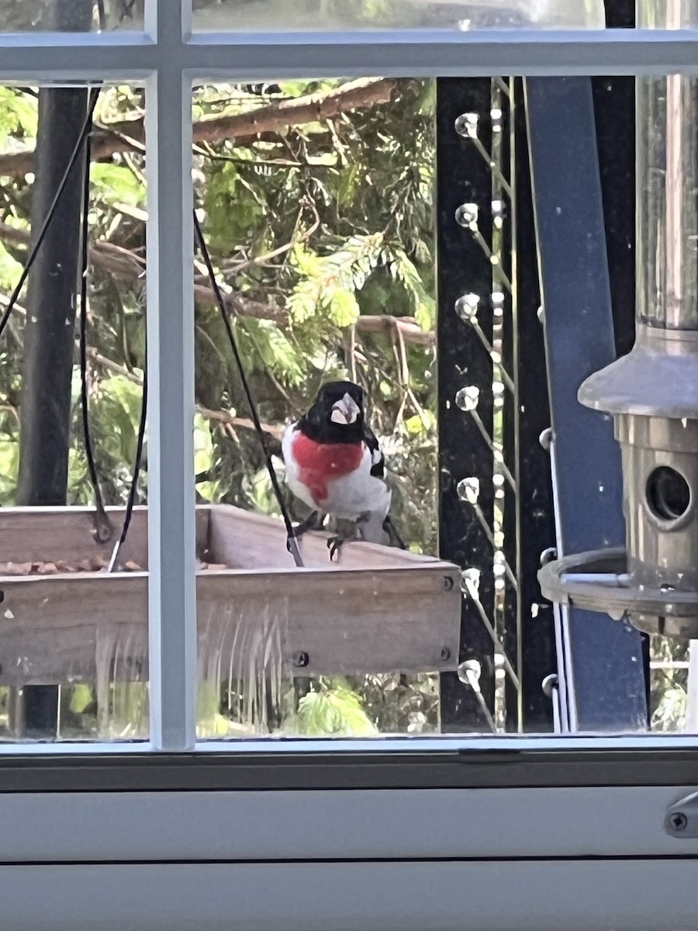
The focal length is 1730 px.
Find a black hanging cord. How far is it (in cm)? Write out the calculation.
Position in the image: (84, 280)
Edge pixels: (88, 116), (102, 541)
Span in the image = √((102 − 88)² + (541 − 116)²) = 425 px
True span ≈ 35.0 cm
Depth = focal length × true span / span in the image = 1730 × 35.0 / 425 = 142.5 cm
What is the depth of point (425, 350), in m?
1.58
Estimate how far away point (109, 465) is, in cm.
142.0
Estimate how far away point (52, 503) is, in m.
1.47
